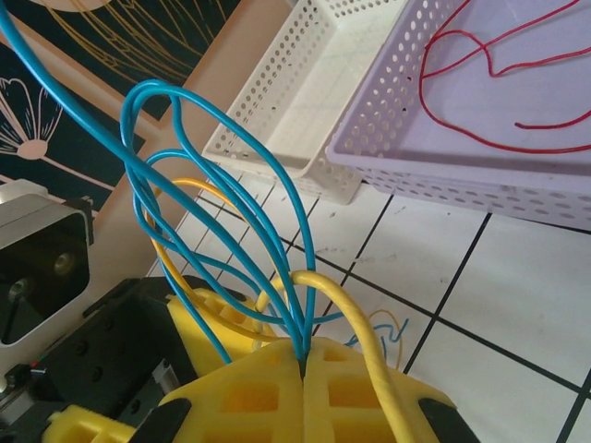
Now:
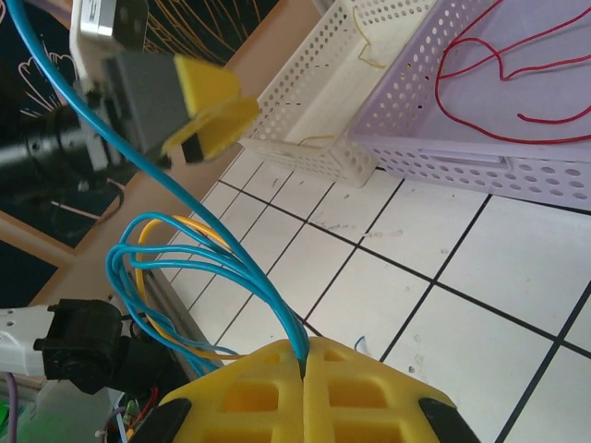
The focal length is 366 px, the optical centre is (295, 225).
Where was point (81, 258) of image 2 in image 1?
hidden
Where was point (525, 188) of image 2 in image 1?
[531, 210]
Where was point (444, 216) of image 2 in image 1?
[440, 238]
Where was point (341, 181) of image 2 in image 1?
[324, 198]
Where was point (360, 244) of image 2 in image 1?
[351, 271]
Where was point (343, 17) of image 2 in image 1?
[314, 10]
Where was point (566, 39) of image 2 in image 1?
[560, 26]
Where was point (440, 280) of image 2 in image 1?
[441, 315]
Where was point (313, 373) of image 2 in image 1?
on the gripper
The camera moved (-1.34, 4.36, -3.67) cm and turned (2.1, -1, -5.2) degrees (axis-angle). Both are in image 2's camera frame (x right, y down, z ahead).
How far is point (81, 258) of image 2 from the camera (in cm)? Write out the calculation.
Same point in image 1: hidden, so can't triangulate
Depth by eye ≈ 69.3 cm
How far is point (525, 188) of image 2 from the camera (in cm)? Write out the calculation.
Same point in image 1: (531, 210)
Lens distortion: small
Corrected for the turn = (531, 210) rotated by (-2.1, 1, 5.2) degrees = (540, 245)
Parallax in y = 245 − 188 = 57 px
Pixels from centre = 245 − 225 = 20 px
Depth = (focal length × move down − pixels from centre × move ahead) / parallax = (366 × 4.36 − 20 × (-3.67)) / 57 = (1595.76 − (-73.4)) / 57 = 1669.16 / 57 = 29.3 cm
